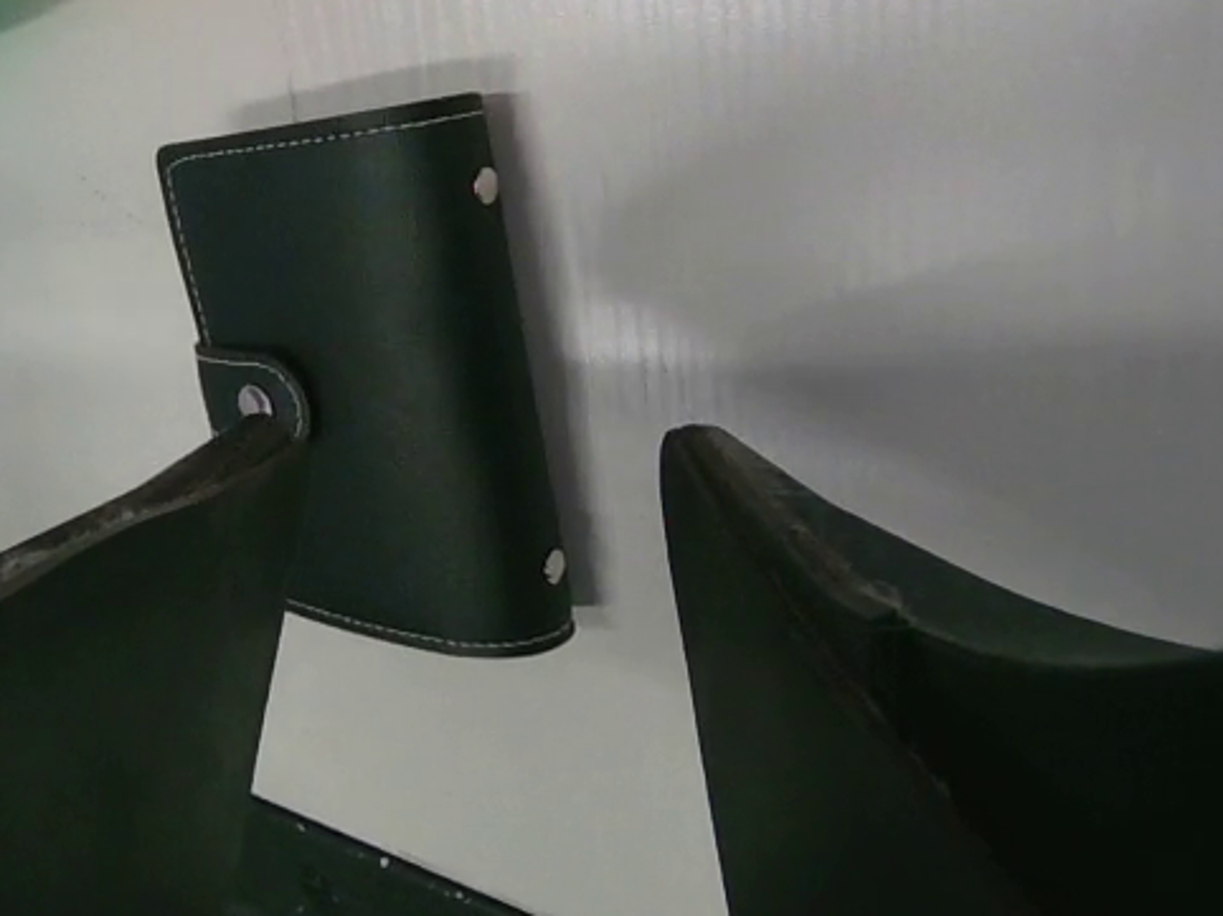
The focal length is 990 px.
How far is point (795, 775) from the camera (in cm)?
8.5
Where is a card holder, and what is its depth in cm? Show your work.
Location: (341, 244)
Opposite edges: (322, 122), (412, 644)
Size in pixels = √((412 - 322)² + (644 - 122)²) = 530 px
Physical size ≈ 10.2 cm
Distance from the camera = focal length × physical size / size in pixels = 990 × 10.2 / 530 = 19.1 cm
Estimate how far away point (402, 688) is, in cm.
23.4
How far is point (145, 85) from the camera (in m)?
0.222
